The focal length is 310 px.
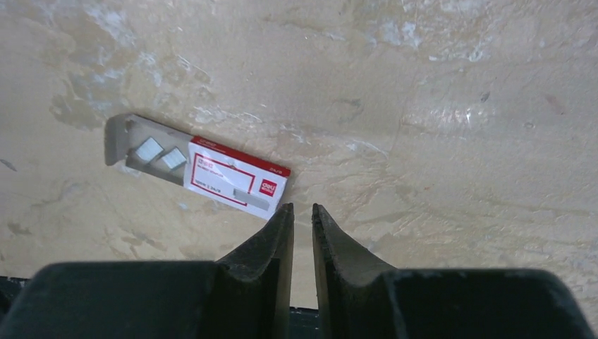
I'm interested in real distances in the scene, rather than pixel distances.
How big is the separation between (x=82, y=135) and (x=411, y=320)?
26.2 centimetres

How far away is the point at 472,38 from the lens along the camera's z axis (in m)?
0.155

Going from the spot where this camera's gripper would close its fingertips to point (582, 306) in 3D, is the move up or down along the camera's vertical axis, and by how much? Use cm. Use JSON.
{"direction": "down", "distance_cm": 7.4}

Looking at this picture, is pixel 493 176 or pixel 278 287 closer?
pixel 278 287

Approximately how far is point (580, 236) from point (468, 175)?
0.294 feet

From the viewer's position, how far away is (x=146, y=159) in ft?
0.695

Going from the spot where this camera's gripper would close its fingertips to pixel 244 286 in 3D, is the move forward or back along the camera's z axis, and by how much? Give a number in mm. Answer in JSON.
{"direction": "back", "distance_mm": 107}

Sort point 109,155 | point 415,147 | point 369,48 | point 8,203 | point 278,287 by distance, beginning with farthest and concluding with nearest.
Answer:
point 8,203
point 109,155
point 415,147
point 369,48
point 278,287

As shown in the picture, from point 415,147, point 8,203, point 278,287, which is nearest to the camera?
point 278,287

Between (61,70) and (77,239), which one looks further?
(77,239)

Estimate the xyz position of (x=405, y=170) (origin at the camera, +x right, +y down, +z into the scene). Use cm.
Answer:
(6.5, -0.2, 19.6)

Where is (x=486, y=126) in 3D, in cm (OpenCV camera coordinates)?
(10.5, -2.7, 17.5)

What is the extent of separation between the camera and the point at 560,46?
15.0 cm

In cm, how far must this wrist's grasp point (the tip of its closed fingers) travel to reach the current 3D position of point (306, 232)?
8.9

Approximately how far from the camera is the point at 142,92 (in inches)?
7.78

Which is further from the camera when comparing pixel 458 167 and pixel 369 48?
pixel 458 167

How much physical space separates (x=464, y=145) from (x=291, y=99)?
0.107 meters

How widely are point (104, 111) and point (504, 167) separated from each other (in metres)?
0.265

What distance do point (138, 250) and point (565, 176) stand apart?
0.329 meters

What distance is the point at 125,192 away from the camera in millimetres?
244

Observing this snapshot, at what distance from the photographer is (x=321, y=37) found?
165 millimetres

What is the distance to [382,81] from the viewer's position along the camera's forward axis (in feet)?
0.564

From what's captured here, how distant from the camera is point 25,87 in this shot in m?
0.210

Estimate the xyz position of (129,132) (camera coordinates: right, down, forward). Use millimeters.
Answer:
(-118, -28, 205)

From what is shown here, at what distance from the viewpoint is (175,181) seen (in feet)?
0.735

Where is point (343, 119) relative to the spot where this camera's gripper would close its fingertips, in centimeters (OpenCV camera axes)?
(2.5, -5.9, 3.8)

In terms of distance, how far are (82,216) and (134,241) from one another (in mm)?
49
